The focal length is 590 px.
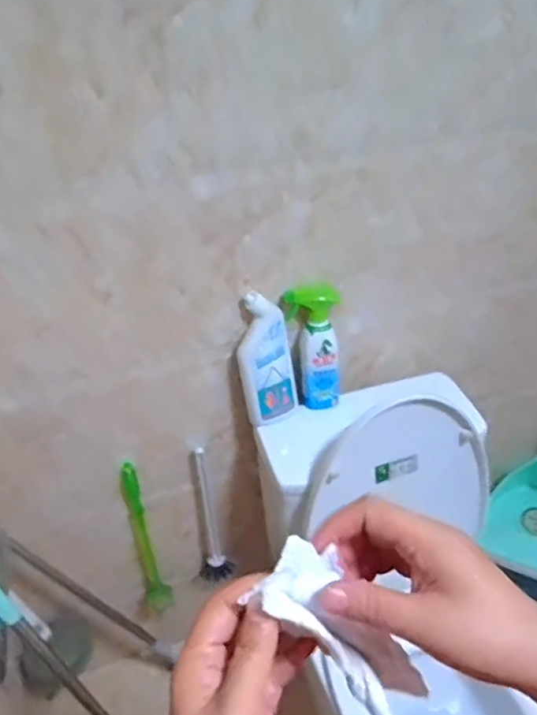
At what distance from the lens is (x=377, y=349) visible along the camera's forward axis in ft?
3.448

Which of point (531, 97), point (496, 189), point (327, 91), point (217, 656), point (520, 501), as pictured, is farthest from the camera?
point (520, 501)

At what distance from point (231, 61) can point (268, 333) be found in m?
0.395

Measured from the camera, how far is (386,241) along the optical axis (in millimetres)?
927

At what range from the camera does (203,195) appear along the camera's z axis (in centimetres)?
79.8

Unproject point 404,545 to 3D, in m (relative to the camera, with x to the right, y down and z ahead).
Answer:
(0.075, 0.104, 0.325)

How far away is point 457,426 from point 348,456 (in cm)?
17.6

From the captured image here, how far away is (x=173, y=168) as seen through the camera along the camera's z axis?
76.1 cm

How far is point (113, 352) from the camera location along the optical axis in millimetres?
887

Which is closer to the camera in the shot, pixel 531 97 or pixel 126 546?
pixel 531 97

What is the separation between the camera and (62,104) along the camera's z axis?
2.226 feet

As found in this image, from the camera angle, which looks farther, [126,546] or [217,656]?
[126,546]

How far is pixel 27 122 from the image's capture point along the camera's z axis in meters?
0.678

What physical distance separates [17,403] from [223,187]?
0.446 metres

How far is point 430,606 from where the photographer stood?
1.021ft

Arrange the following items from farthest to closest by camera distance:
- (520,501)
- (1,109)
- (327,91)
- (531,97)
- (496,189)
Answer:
(520,501) → (496,189) → (531,97) → (327,91) → (1,109)

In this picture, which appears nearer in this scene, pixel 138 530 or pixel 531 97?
pixel 531 97

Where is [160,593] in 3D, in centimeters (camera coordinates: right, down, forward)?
(-22.2, 48.4, 120.7)

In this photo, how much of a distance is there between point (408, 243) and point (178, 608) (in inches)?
34.66

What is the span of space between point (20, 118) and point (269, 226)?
0.345 meters

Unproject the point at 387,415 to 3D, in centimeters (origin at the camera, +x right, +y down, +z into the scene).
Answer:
(17.9, 8.8, 88.8)

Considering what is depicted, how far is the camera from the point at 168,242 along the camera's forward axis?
0.827 meters

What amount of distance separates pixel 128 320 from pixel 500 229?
63.3 cm
